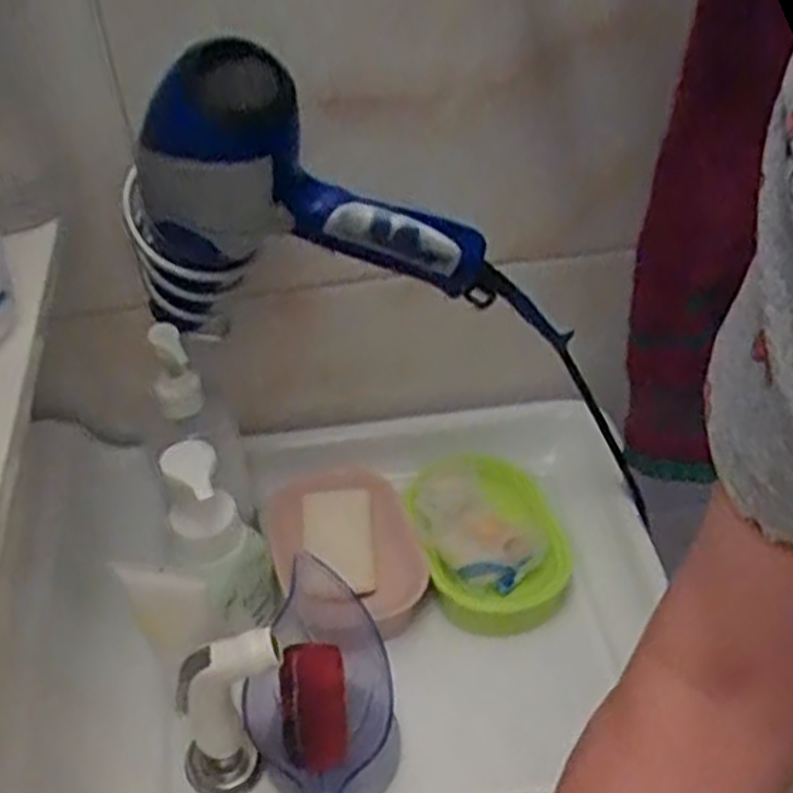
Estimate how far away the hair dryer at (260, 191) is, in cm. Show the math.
Opposite edges: (205, 40), (561, 345)
Actual size ≈ 28.0 cm
Size in the image = √((561 - 205)² + (345 - 40)²) = 469 px
Focal length ≈ 920 px
Distance from the camera = focal length · actual size / size in the image = 920 · 28.0 / 469 = 54.9 cm
